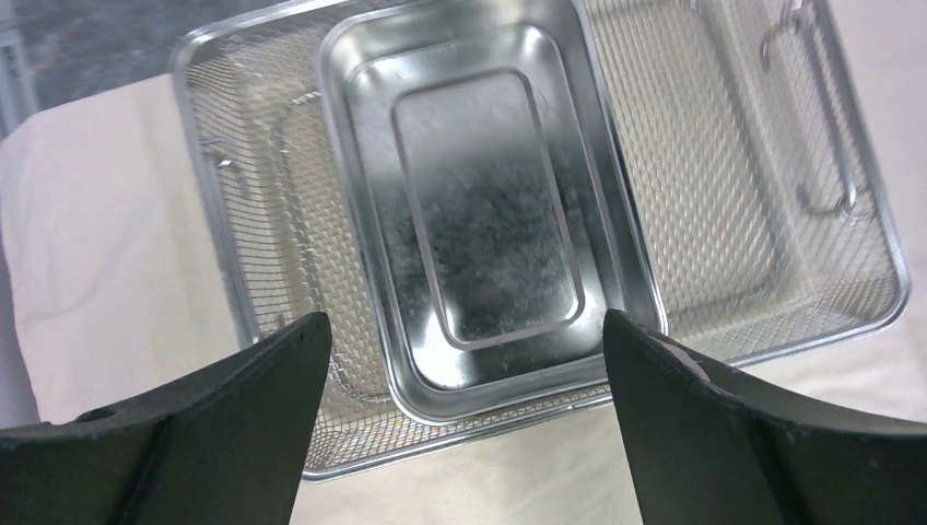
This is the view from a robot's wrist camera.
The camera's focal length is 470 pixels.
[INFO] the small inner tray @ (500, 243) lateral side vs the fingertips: Right
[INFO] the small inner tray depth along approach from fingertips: 12.3 cm
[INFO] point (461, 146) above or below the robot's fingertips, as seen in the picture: Above
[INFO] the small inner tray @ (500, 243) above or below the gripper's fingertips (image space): Above
